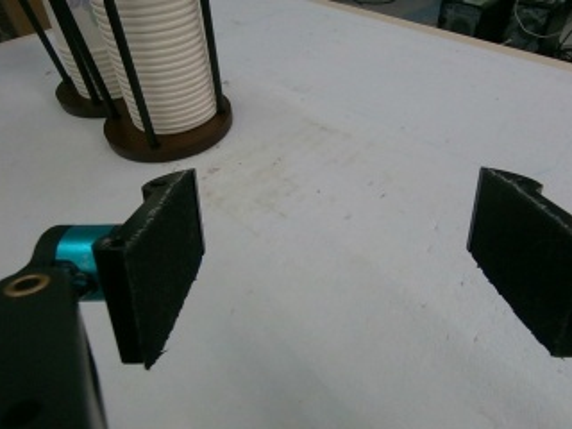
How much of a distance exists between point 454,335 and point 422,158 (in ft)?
0.482

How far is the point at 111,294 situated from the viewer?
0.074 meters

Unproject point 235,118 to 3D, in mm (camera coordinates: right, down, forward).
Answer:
(-45, -86, 350)

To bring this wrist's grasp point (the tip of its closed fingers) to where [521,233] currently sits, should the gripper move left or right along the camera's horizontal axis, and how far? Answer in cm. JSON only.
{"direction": "right", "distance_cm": 4.0}

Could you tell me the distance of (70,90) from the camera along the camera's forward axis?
0.385 meters

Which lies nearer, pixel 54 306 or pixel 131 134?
pixel 54 306

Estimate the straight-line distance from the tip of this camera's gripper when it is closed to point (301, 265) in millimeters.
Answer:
120

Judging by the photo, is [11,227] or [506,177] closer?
[506,177]

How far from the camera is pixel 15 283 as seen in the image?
0.069 meters

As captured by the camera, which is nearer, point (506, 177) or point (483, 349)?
point (506, 177)

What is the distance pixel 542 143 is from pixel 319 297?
0.227m

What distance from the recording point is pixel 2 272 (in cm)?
24.1

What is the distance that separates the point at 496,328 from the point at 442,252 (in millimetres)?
52

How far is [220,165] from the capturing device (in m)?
0.303

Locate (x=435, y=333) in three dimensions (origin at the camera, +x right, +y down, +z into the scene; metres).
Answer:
(0.075, 0.060, 0.192)

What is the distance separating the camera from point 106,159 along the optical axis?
12.47 inches

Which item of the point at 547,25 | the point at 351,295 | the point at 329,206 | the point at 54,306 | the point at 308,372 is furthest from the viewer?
the point at 547,25

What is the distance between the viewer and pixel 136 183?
0.293 m

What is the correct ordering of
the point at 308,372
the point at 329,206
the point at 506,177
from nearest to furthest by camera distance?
the point at 506,177, the point at 308,372, the point at 329,206

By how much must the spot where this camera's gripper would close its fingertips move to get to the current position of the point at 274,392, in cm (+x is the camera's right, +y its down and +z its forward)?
(-2.0, 7.5, 6.7)

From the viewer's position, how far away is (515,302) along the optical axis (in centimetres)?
9.0

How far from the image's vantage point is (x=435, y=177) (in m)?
0.276

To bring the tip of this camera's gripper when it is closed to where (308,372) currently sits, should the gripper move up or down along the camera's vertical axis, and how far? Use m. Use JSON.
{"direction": "down", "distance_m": 0.068}

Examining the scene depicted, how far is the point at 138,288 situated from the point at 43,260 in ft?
0.076

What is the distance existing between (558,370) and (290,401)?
0.126m

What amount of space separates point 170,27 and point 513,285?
266 millimetres

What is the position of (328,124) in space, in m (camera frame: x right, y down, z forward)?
(0.037, -0.078, 0.335)
